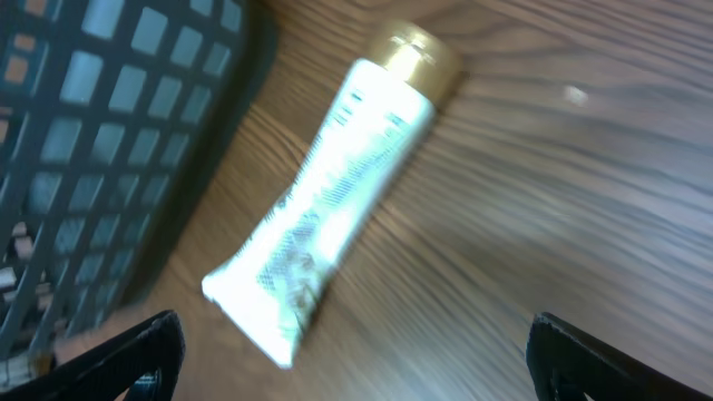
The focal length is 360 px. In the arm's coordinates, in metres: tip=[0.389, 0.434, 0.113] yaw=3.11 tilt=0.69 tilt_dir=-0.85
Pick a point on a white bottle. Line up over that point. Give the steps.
White bottle: at (265, 285)
Spot straight below the gripper: (462, 272)
Error right in the image: about -0.105 m
Error up in the image: about -0.010 m
Image right, in the arm's axes = (cos(yaw), sin(yaw)) = (cos(3.11), sin(3.11)) = (-1.000, 0.032)
Image up, in the arm's axes = (-sin(yaw), cos(yaw)) = (-0.032, -1.000)
Move = error right * image right + error up * image up = -0.105 * (-1.000, 0.032) + (-0.010) * (-0.032, -1.000) = (0.105, 0.007) m
Goal = tip + move = (0.389, 0.434) + (0.105, 0.007) = (0.494, 0.441) m
Distance to move = sqrt(0.105^2 + 0.007^2) = 0.105 m
Lined up before the move (within 0.02 m)? 0.105 >= 0.02, so no
